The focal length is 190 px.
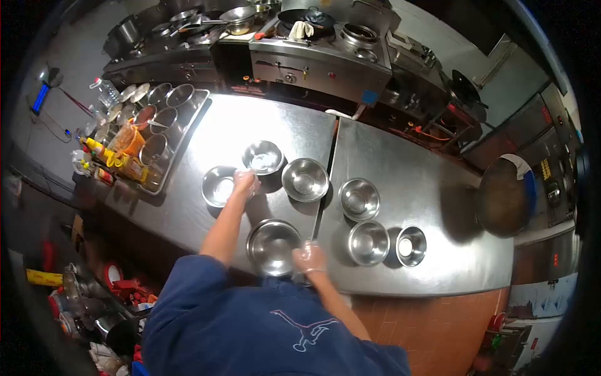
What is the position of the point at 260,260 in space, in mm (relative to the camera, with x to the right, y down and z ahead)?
(-128, 240, 632)

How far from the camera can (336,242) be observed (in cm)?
68.6

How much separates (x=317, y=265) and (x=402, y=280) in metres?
0.451

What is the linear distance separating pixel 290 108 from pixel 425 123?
1.963m

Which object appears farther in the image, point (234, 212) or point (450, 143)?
point (450, 143)

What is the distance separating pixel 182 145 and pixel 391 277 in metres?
1.092

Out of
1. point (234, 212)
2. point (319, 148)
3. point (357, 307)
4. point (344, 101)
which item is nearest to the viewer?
point (234, 212)

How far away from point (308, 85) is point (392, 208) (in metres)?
1.325

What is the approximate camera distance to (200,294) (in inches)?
10.15

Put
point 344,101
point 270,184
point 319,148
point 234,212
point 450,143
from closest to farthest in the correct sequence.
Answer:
point 234,212
point 270,184
point 319,148
point 344,101
point 450,143

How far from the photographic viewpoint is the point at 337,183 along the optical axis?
774mm

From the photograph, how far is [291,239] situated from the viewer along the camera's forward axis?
0.640 m

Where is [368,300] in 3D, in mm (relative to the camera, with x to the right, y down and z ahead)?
(637, 964, 1410)

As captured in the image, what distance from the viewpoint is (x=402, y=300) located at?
4.642 ft

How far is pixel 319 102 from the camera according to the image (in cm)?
171.9

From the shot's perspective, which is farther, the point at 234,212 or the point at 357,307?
the point at 357,307

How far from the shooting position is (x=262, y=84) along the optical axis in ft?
5.843

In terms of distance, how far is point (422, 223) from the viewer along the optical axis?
0.754 meters

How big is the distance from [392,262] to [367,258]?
0.433ft

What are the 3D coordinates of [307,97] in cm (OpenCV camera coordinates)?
(10.6, -91.1, 170.1)

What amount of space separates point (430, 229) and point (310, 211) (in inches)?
24.08

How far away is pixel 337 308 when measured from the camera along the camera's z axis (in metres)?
0.418

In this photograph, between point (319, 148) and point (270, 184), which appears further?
point (319, 148)
